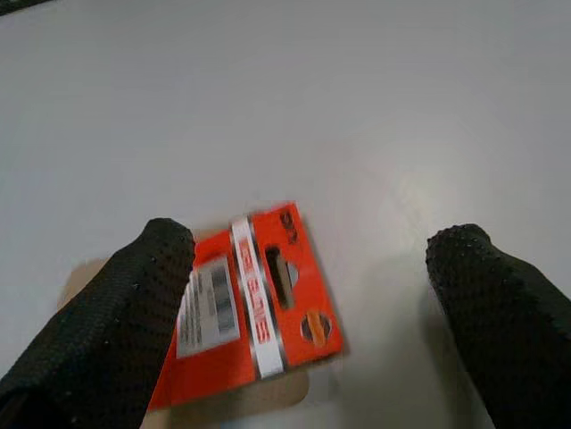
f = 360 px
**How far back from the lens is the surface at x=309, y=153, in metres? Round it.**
0.17 metres

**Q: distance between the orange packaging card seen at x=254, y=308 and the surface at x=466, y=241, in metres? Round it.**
0.06 metres

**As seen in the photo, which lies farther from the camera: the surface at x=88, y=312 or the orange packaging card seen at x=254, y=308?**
the orange packaging card seen at x=254, y=308

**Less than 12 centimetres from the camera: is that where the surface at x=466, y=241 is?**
yes

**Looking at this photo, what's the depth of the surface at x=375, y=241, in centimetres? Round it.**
13 centimetres

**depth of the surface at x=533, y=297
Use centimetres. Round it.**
6 centimetres

